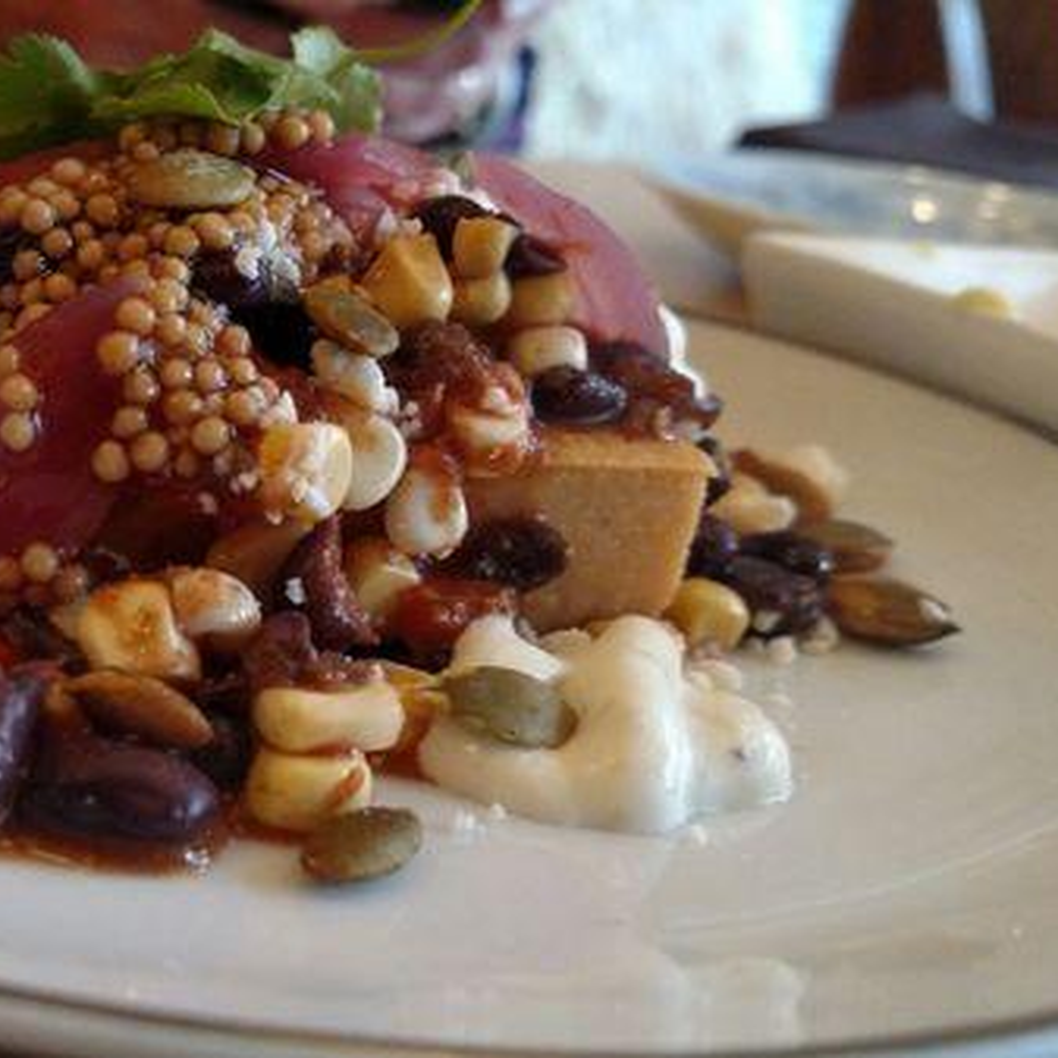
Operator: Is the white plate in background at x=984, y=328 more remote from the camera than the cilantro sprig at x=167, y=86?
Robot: Yes
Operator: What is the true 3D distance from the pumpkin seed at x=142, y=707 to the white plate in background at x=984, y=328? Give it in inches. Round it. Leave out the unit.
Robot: 7
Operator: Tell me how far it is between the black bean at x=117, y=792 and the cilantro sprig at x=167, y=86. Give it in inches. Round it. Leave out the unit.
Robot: 3
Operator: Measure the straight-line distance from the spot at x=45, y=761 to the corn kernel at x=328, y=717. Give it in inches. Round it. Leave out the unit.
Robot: 1
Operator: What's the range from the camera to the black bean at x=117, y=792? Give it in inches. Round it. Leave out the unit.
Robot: 8
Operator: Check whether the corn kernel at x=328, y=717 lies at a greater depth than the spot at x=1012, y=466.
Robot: No
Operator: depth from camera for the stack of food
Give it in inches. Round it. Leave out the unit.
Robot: 9
